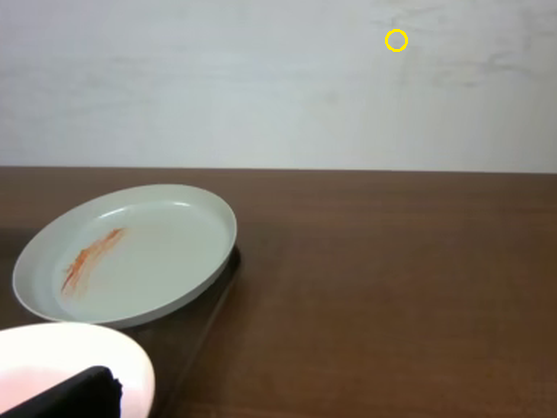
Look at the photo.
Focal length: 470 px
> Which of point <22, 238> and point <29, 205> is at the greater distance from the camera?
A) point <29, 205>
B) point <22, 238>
A)
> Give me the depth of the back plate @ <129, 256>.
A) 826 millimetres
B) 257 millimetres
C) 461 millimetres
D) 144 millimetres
C)
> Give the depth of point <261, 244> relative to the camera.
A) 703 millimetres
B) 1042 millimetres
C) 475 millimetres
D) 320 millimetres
C)
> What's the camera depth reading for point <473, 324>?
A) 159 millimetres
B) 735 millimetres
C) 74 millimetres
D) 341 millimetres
D)
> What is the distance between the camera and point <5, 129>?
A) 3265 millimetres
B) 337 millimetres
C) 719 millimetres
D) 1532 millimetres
C)
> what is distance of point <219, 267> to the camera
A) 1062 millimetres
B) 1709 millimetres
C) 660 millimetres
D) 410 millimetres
D)
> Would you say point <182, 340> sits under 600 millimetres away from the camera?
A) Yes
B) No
A)
